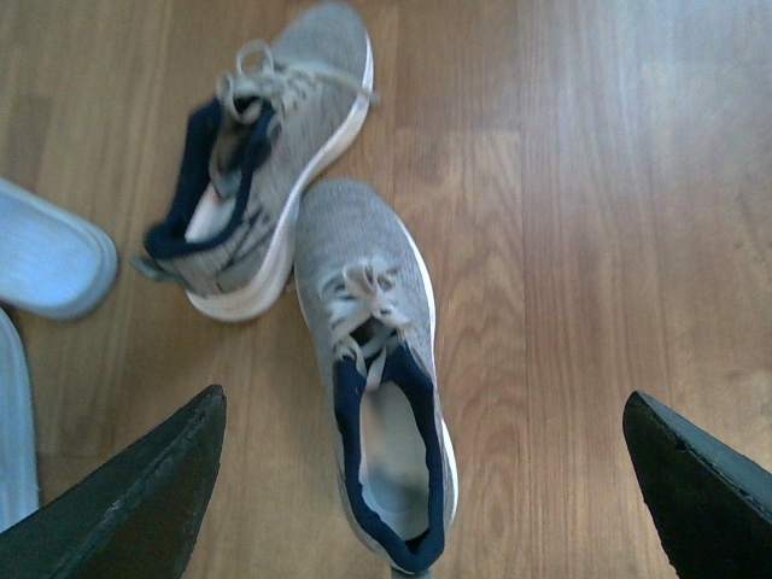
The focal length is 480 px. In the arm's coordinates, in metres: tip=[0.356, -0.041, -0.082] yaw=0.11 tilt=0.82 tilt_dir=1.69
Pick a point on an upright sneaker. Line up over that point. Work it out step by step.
Upright sneaker: pixel (374, 362)
Where the gripper would land: (401, 426)
Offset right in the picture ≈ -0.015 m
Offset up in the picture ≈ 0.034 m
Picture right, in the arm's axes = (cos(yaw), sin(yaw)) = (cos(0.11), sin(0.11)) = (0.994, 0.110)
Picture up, in the arm's axes = (-sin(yaw), cos(yaw)) = (-0.110, 0.994)
Move = offset right · picture right + offset up · picture up = -0.015 · (0.994, 0.110) + 0.034 · (-0.110, 0.994) = (-0.019, 0.032) m
New position = tip + move = (0.356, -0.041) + (-0.019, 0.032) = (0.337, -0.009) m
Distance to move = √((-0.019)² + 0.032²) = 0.037 m
Lined up already (within 0.02 m)? 0.037 ≥ 0.02, so no
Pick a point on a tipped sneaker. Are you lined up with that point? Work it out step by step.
Tipped sneaker: pixel (272, 169)
Where the gripper would land: (401, 426)
Offset right in the picture ≈ -0.092 m
Offset up in the picture ≈ 0.174 m
Picture right, in the arm's axes = (cos(yaw), sin(yaw)) = (cos(0.11), sin(0.11)) = (0.994, 0.110)
Picture up, in the arm's axes = (-sin(yaw), cos(yaw)) = (-0.110, 0.994)
Move = offset right · picture right + offset up · picture up = -0.092 · (0.994, 0.110) + 0.174 · (-0.110, 0.994) = (-0.111, 0.163) m
New position = tip + move = (0.356, -0.041) + (-0.111, 0.163) = (0.245, 0.122) m
Distance to move = √((-0.111)² + 0.163²) = 0.197 m
Lined up (within 0.02 m)? 0.197 ≥ 0.02, so no
